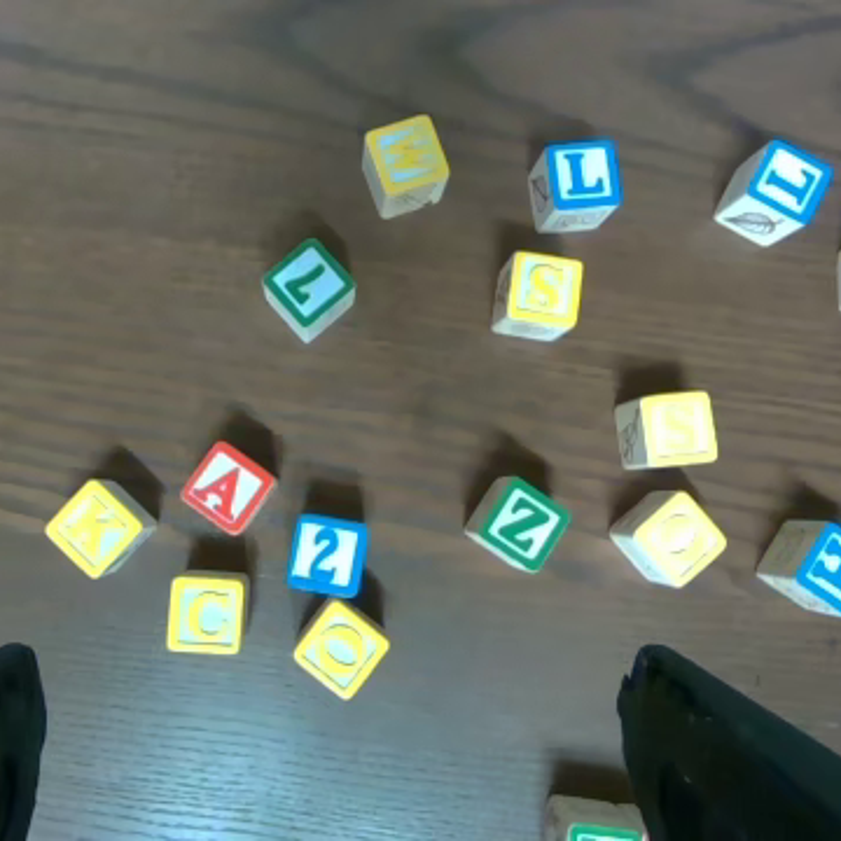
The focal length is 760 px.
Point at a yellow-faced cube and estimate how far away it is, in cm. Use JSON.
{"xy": [344, 643], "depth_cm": 30.9}
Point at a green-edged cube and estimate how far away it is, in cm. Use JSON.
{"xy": [307, 283], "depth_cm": 32.5}
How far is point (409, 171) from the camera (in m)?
0.33
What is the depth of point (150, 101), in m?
0.36
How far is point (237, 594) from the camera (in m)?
0.31
